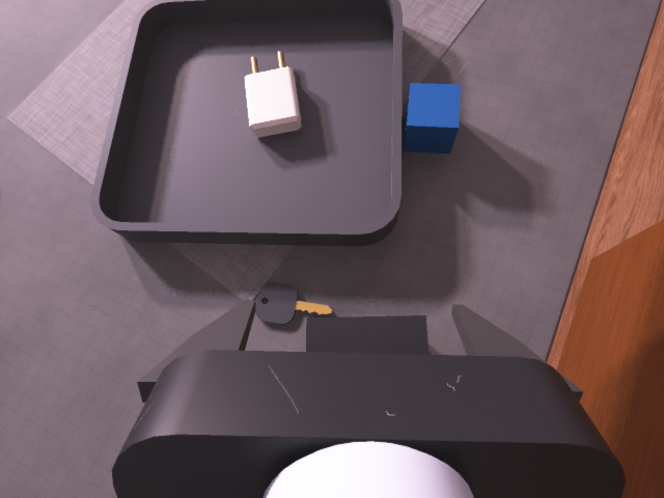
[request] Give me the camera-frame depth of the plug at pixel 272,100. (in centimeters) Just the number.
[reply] 27.4
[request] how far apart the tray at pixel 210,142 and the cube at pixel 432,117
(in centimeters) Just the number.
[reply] 14.8
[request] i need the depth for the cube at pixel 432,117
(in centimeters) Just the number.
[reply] 24.5
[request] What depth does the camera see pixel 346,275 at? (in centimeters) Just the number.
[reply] 25.3
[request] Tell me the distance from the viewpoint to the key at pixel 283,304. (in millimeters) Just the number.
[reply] 248
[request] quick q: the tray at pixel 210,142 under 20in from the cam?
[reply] yes
